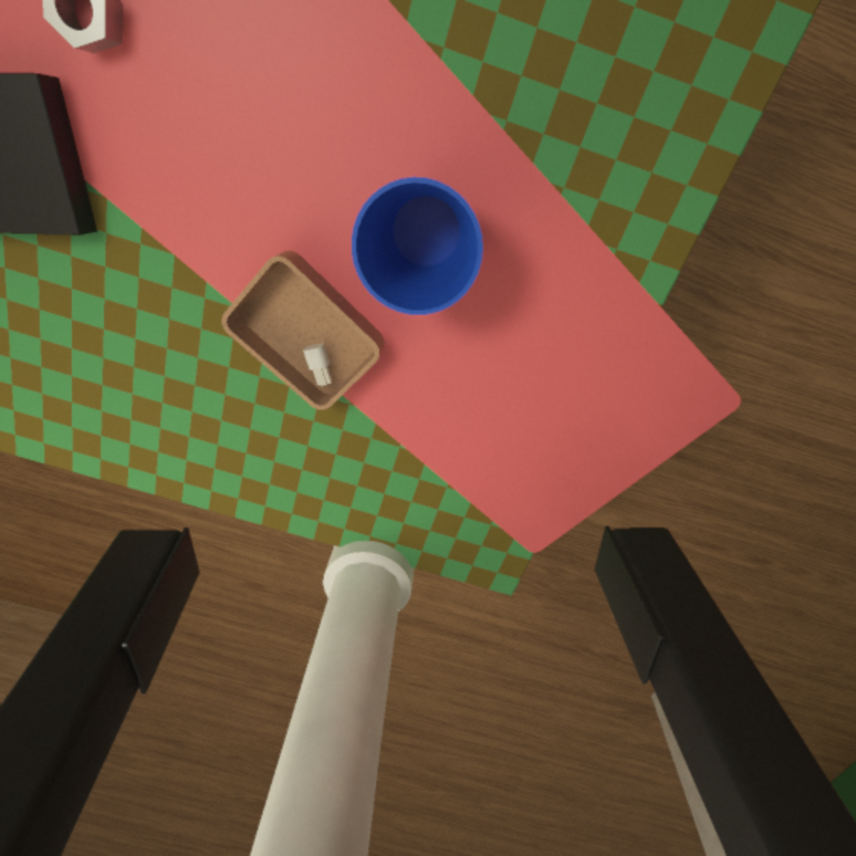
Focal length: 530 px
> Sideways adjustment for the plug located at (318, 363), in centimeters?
7.1 to the left
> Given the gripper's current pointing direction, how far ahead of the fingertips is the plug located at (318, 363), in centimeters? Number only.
31.9
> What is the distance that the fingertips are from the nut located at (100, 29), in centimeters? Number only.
41.1
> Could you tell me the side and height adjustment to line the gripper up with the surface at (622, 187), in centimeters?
15.7 to the right; 3.7 up
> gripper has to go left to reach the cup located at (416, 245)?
no
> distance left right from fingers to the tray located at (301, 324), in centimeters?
8.4 to the left
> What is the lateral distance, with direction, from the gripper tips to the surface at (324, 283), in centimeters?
6.1 to the left
